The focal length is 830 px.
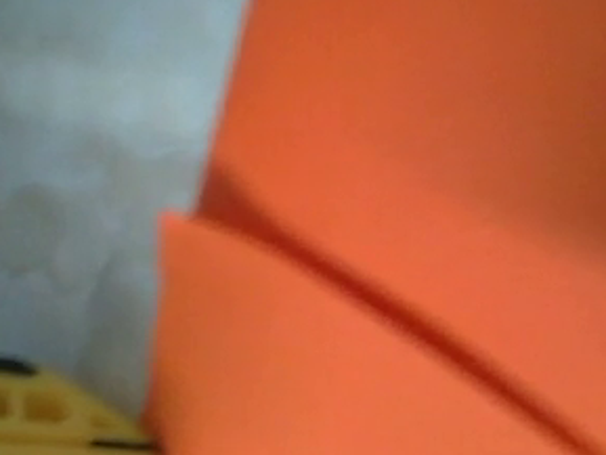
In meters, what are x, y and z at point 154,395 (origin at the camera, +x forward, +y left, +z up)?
(0.200, 0.036, -0.041)

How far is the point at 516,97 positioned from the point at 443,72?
0.013 m

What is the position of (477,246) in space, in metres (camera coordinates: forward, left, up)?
(0.137, -0.029, -0.003)

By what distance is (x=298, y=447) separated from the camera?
0.173 m

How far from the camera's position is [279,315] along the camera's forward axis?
6.62 inches

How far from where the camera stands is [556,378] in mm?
133

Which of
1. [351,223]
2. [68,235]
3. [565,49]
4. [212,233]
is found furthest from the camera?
[68,235]

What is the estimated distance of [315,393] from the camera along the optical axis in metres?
0.167

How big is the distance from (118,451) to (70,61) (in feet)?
0.303

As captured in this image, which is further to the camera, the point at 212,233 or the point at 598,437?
the point at 212,233

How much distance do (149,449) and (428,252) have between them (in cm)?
9.6

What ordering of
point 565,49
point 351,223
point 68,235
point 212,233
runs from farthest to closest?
point 68,235 > point 212,233 > point 351,223 > point 565,49

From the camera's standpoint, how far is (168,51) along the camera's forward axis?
0.570 feet

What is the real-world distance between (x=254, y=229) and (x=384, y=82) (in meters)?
0.044

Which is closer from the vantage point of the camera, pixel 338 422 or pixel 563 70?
pixel 563 70

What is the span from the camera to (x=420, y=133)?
14.0 cm

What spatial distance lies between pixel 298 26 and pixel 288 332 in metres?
0.060

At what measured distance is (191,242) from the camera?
181 mm

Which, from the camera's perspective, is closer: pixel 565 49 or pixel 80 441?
pixel 565 49

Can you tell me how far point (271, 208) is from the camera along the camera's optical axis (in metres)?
0.164

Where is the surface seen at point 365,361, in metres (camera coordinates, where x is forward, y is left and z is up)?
(0.157, -0.012, -0.026)

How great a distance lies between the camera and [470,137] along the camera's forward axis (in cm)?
13.4

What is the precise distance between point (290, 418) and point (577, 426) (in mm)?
62
